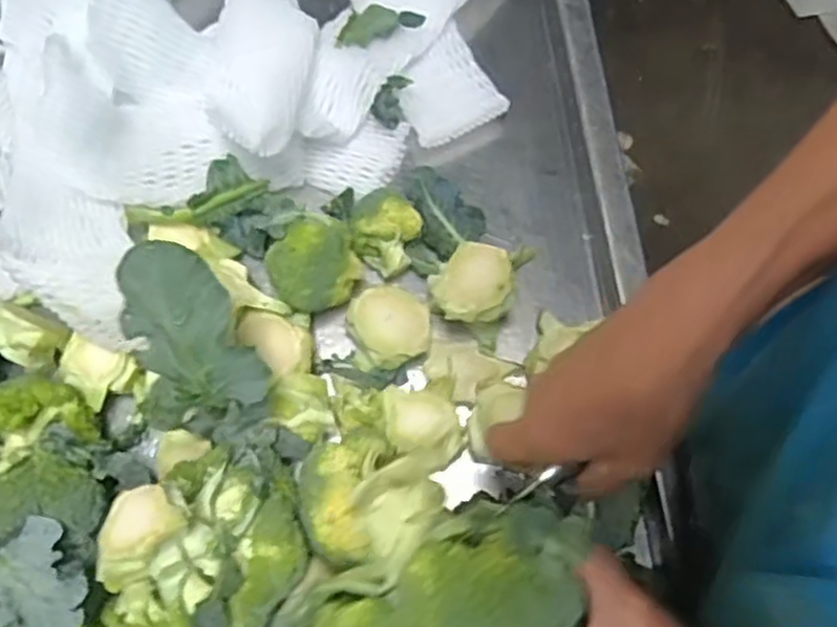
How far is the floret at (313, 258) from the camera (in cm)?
50.2
